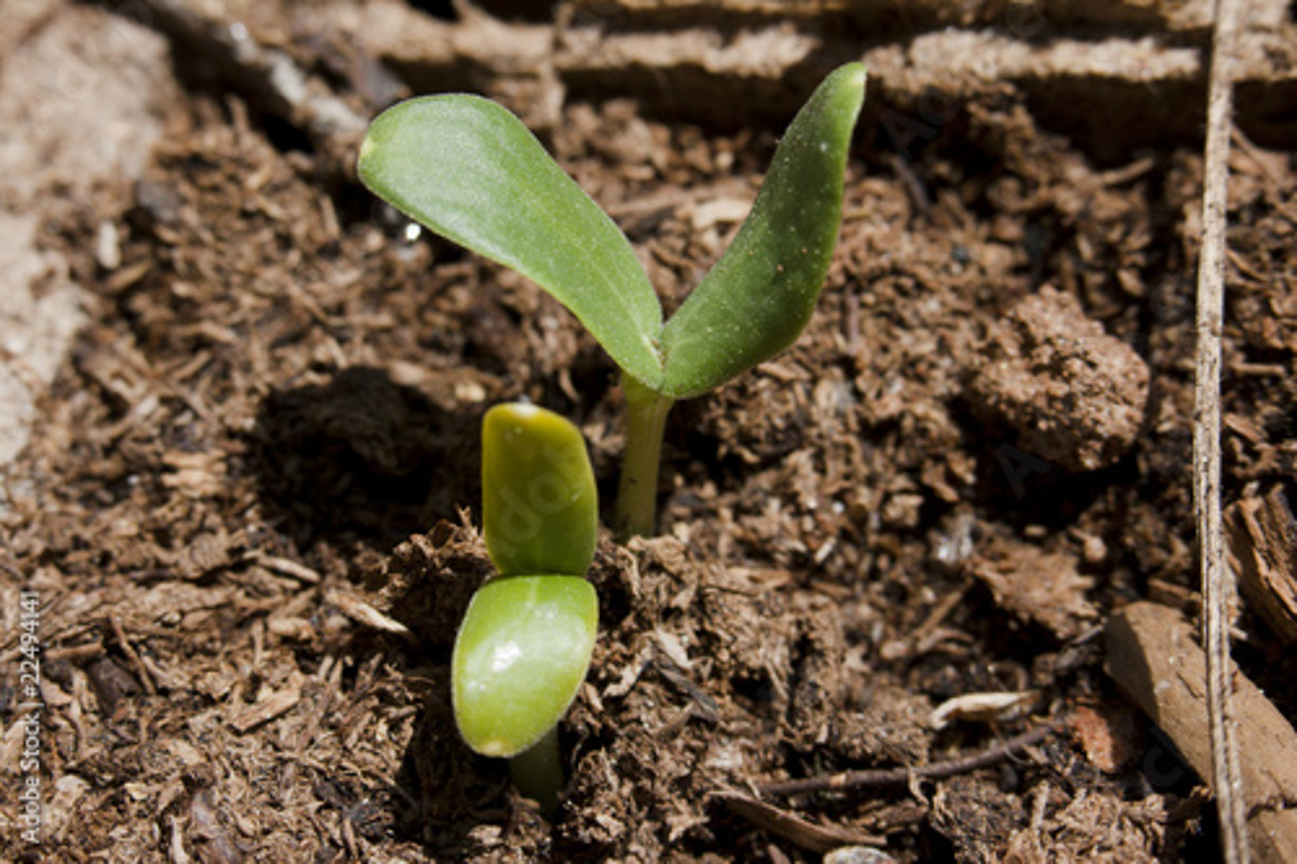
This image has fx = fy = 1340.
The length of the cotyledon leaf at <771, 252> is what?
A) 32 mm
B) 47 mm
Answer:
A
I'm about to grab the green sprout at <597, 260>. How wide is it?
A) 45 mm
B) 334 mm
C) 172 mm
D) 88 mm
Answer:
A
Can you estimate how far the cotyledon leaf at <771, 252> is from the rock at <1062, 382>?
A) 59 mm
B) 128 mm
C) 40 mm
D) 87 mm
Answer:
C
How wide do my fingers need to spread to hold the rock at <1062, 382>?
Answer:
18 mm
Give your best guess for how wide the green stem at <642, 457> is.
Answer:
4 mm
